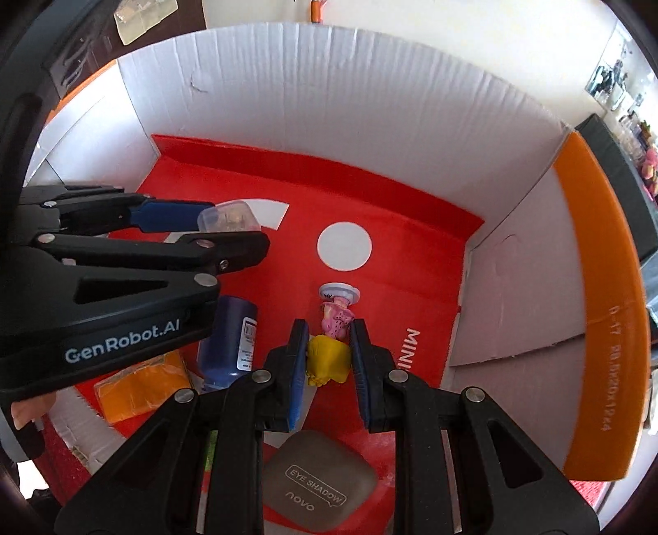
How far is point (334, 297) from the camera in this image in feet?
0.411

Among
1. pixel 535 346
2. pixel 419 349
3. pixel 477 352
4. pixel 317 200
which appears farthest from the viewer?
pixel 317 200

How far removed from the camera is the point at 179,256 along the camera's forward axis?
0.234ft

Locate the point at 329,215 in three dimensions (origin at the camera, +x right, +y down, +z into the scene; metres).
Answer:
(0.001, -0.030, 0.162)

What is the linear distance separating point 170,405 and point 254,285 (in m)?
0.092

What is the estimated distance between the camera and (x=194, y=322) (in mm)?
65

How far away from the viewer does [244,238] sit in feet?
0.377

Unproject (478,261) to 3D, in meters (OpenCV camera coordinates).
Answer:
(0.092, -0.001, 0.134)

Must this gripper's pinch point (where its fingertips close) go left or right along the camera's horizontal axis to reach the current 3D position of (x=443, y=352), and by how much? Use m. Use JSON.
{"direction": "right", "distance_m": 0.066}

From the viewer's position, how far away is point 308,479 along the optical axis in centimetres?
8.2

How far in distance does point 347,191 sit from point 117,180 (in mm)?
184

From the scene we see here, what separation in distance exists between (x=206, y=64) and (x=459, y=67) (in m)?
0.137

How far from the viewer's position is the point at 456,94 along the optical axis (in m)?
0.085

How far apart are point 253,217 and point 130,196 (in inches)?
3.00

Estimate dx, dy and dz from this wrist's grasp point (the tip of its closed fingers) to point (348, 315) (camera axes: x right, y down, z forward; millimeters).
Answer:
(9, -11, -9)

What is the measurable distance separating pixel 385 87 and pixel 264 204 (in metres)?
0.107

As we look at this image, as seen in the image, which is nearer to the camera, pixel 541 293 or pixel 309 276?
pixel 541 293

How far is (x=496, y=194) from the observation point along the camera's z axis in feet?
0.387

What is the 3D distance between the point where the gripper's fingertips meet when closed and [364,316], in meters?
0.023

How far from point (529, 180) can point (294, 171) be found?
145 mm

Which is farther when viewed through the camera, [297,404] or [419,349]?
[419,349]

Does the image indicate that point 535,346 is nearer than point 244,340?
Yes

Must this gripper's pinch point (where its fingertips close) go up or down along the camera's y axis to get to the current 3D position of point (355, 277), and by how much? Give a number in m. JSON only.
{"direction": "up", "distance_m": 0.028}

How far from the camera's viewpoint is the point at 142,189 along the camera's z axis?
16.9cm

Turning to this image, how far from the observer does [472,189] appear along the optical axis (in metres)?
0.125

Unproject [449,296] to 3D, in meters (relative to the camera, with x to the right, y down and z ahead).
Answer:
(0.075, 0.021, 0.142)

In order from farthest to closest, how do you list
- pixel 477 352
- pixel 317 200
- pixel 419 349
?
pixel 317 200 > pixel 419 349 > pixel 477 352
